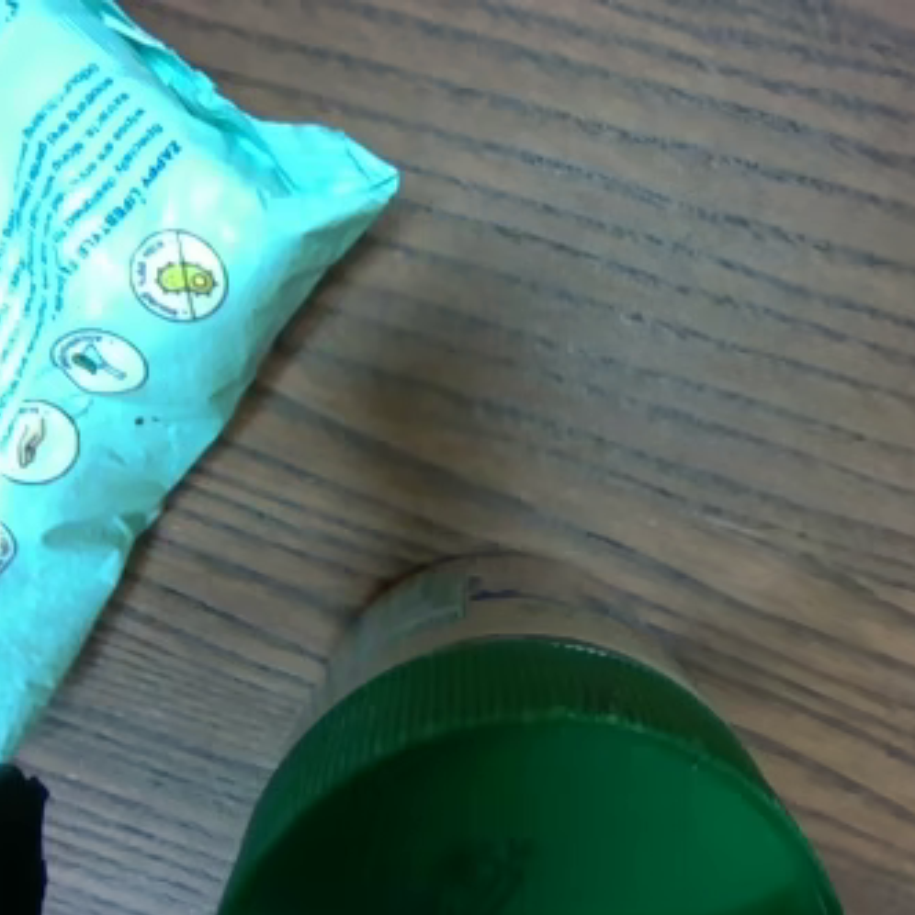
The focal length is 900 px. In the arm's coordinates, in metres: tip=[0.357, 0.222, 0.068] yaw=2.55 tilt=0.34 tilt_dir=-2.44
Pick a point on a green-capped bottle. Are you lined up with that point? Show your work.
Green-capped bottle: pixel (525, 836)
Where the gripper would land: (511, 819)
Gap right in the picture ~ -0.001 m
Gap up in the picture ~ 0.004 m
Picture right, in the arm's axes = (cos(yaw), sin(yaw)) = (cos(2.55), sin(2.55)) = (-0.830, 0.558)
Picture up, in the arm's axes = (-sin(yaw), cos(yaw)) = (-0.558, -0.830)
Move = gap right * picture right + gap up * picture up = -0.001 * (-0.830, 0.558) + 0.004 * (-0.558, -0.830) = (-0.001, -0.004) m
Target = tip + move = (0.357, 0.222) + (-0.001, -0.004) = (0.356, 0.218) m
Distance to move = sqrt((-0.001)**2 + (-0.004)**2) = 0.004 m
Lined up (within 0.02 m)? 0.004 < 0.02, so yes
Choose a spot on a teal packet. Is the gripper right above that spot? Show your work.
Teal packet: pixel (53, 246)
Where the gripper would land: (511, 819)
Gap right in the picture ~ -0.059 m
Gap up in the picture ~ 0.065 m
Picture right, in the arm's axes = (cos(yaw), sin(yaw)) = (cos(2.55), sin(2.55)) = (-0.830, 0.558)
Picture up, in the arm's axes = (-sin(yaw), cos(yaw)) = (-0.558, -0.830)
Move = gap right * picture right + gap up * picture up = -0.059 * (-0.830, 0.558) + 0.065 * (-0.558, -0.830) = (0.013, -0.087) m
Target = tip + move = (0.357, 0.222) + (0.013, -0.087) = (0.370, 0.135) m
Distance to move = sqrt(0.013**2 + (-0.087)**2) = 0.088 m
Lined up (within 0.02 m)? 0.088 >= 0.02, so no
